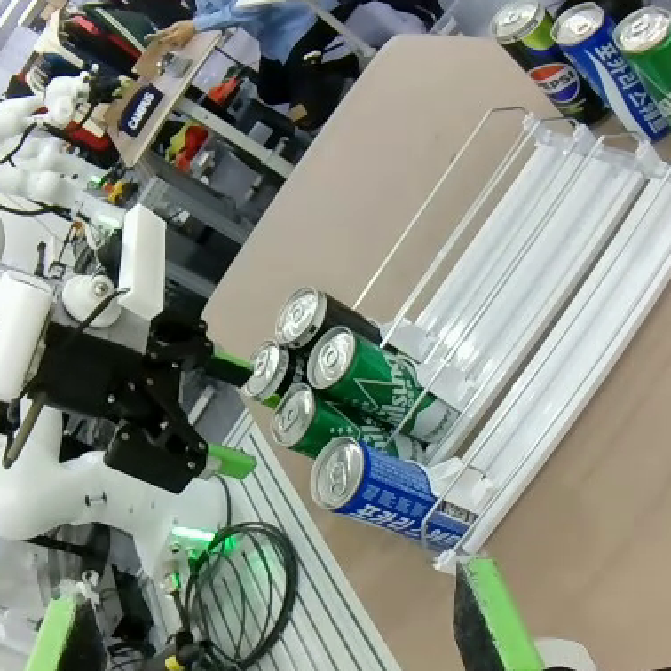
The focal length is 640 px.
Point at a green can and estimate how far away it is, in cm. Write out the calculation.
Position in the image: (370, 380)
Edges: (370, 414), (399, 355)
Size in the image = √((399 − 370)² + (414 − 355)²) = 66 px
Actual size ≈ 5.4 cm
Depth = focal length × actual size ÷ size in the image = 640 × 5.4 ÷ 66 = 52.4 cm
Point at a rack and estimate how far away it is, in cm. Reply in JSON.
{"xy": [547, 292], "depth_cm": 52.0}
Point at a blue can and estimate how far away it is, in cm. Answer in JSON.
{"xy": [583, 27], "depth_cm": 41.5}
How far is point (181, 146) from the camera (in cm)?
411.9
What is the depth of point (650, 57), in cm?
36.7
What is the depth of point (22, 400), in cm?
39.3
